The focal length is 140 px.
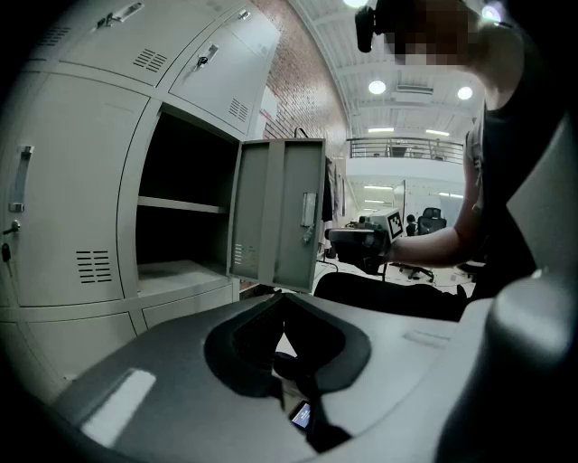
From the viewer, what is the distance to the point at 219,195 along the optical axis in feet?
1.508

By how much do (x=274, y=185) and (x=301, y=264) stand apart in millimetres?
236

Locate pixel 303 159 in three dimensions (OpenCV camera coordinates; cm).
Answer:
(3.9, -20.2, 36.0)

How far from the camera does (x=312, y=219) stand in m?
0.359

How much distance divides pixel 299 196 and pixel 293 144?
0.162 meters

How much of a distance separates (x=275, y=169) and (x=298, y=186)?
0.283 ft

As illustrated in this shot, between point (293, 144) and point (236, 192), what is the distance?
8.81 inches

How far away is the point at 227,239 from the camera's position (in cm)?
44.6

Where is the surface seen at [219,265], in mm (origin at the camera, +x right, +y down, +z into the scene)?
(-262, 130, 469)

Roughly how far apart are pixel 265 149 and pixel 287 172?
0.335 feet

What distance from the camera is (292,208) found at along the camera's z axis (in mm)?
373

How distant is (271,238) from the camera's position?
0.383 meters

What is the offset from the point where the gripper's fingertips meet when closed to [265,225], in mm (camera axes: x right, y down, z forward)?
(-77, -68, 274)

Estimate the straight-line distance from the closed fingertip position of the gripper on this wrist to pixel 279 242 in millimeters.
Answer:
277

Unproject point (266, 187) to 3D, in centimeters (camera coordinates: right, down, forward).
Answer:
(-6.7, -12.5, 38.0)

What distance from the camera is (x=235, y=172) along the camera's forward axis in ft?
1.281

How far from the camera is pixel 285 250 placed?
383 millimetres

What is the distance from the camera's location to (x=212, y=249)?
49.2 cm

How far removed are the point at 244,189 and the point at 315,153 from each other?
235mm

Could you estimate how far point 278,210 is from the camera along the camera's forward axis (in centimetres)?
37.7
